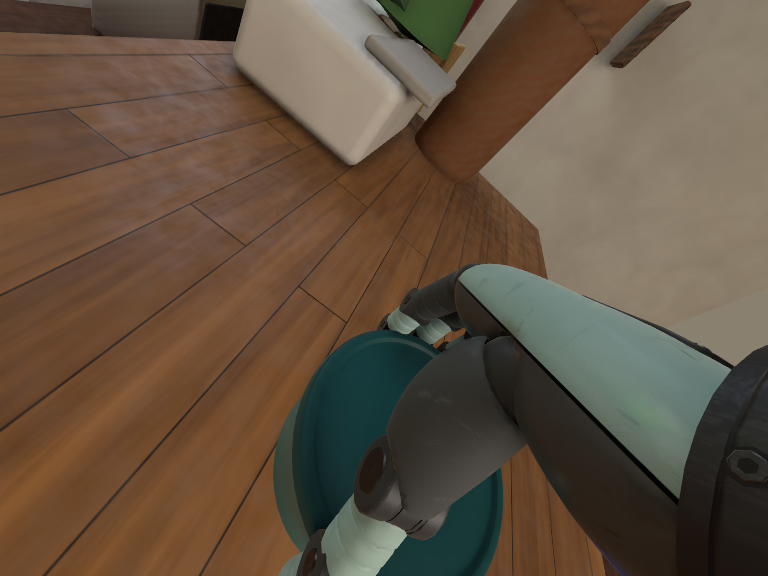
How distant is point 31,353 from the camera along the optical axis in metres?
0.282

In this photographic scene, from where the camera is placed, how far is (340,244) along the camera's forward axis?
62.1 centimetres

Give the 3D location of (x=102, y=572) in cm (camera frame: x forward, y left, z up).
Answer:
(24.0, 21.9, -22.1)

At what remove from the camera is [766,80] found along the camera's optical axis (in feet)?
6.267

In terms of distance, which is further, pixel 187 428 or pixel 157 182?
pixel 157 182

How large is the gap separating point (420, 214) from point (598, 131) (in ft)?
7.386

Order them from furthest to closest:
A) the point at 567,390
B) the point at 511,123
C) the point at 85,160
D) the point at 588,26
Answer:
the point at 511,123
the point at 588,26
the point at 85,160
the point at 567,390

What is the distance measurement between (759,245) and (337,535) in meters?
3.783

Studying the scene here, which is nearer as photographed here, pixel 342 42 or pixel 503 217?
pixel 342 42

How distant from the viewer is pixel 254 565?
292 millimetres

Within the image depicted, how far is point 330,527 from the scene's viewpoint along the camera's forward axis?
92 millimetres

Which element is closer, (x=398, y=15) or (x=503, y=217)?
(x=398, y=15)

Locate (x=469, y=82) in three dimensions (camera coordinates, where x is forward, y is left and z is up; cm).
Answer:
(105.0, -29.1, 70.0)

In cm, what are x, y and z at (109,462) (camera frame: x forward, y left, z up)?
(27.4, 24.4, -15.5)

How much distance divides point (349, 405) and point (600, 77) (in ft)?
9.559

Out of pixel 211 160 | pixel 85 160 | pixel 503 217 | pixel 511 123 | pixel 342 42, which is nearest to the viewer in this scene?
pixel 85 160

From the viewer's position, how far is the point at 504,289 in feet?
0.292

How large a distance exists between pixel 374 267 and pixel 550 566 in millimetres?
586

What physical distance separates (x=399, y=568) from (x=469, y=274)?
11.0cm

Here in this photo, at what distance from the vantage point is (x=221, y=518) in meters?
0.297

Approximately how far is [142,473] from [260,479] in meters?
0.107

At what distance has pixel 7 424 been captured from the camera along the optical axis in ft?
0.826

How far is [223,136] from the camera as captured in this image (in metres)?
0.591
